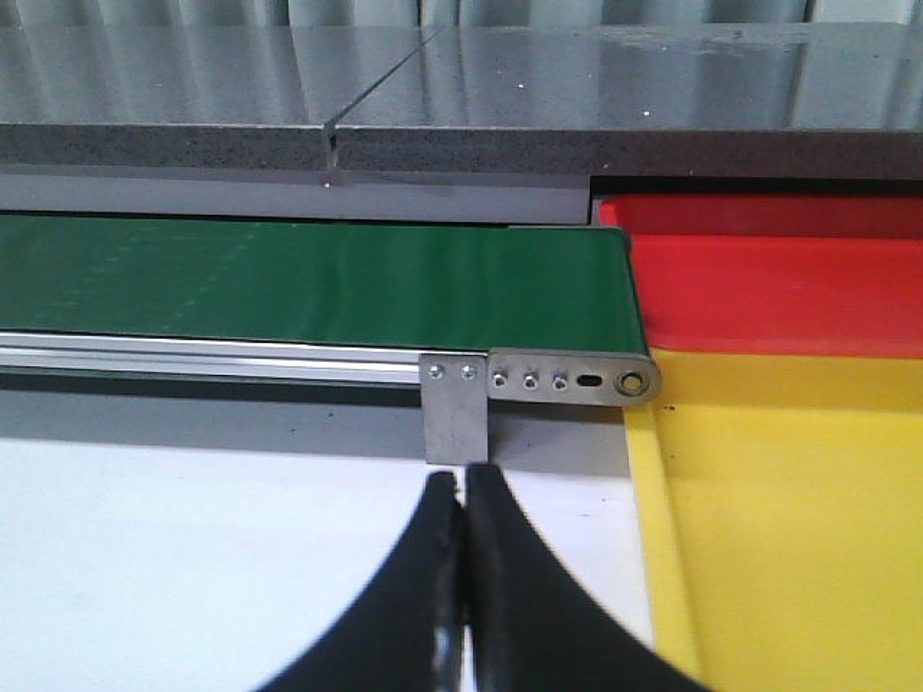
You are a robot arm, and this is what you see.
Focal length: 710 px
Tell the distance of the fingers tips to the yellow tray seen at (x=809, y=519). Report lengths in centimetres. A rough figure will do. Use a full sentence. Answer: The yellow tray seen at (x=809, y=519) lies roughly 27cm from the fingertips.
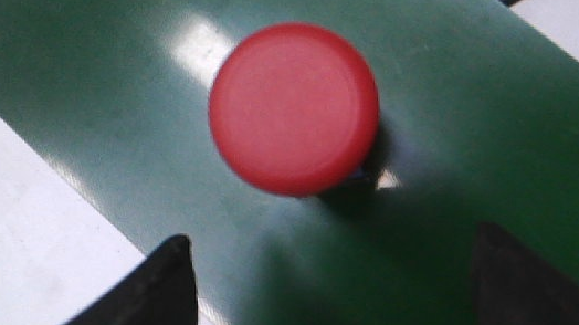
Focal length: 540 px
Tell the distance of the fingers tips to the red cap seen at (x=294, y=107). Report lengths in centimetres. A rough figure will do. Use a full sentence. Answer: The red cap seen at (x=294, y=107) lies roughly 4cm from the fingertips.
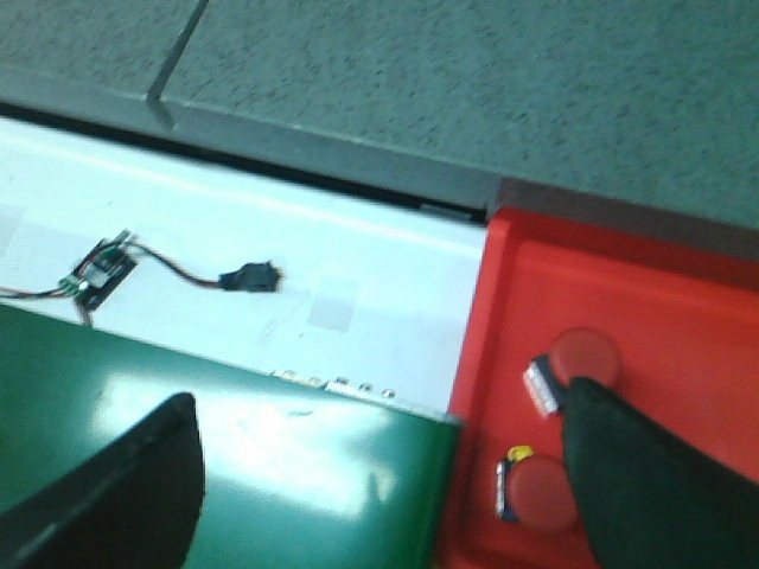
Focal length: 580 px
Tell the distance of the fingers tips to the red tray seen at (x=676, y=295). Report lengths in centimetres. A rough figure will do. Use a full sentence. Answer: The red tray seen at (x=676, y=295) lies roughly 35cm from the fingertips.
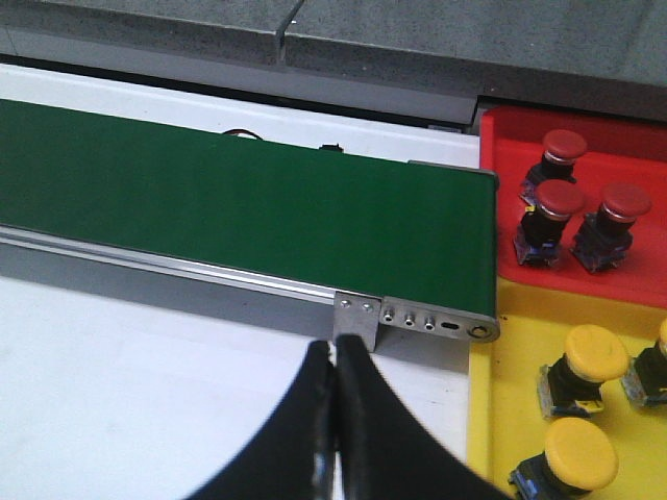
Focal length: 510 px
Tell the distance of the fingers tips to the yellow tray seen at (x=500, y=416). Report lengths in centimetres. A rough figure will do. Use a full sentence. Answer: The yellow tray seen at (x=500, y=416) lies roughly 29cm from the fingertips.
